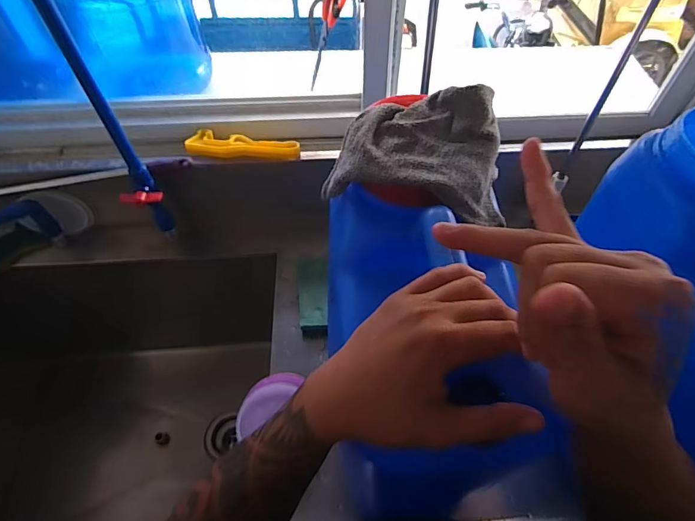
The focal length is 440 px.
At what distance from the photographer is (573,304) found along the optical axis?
0.481 ft

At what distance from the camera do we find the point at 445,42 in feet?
7.890

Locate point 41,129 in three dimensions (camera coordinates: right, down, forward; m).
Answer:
(-0.546, -0.235, 0.819)

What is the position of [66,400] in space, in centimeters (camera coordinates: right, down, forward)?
(-65.5, 32.9, 106.7)

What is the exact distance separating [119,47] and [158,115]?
0.675 feet

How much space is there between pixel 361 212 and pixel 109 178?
579 millimetres

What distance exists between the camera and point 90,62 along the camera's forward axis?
34.91 inches

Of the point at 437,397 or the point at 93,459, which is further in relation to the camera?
the point at 93,459

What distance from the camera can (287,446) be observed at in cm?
28.9

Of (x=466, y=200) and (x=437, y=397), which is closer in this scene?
(x=437, y=397)

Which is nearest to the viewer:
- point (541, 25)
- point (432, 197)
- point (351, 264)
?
point (432, 197)

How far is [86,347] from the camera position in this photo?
3.580 ft

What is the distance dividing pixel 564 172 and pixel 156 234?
77.0 cm

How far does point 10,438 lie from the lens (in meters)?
0.962

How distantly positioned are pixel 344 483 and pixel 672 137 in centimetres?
56.3

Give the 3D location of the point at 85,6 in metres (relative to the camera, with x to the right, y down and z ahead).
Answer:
(-0.463, -0.453, 0.807)

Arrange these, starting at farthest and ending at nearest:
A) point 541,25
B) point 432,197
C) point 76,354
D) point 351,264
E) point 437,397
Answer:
point 541,25, point 76,354, point 351,264, point 432,197, point 437,397

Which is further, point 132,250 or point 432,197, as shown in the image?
point 132,250

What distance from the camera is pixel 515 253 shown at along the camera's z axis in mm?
190

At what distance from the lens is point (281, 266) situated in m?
0.812

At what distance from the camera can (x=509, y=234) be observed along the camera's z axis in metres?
0.192

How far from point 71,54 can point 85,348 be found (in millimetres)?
755

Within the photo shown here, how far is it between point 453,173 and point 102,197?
691 mm
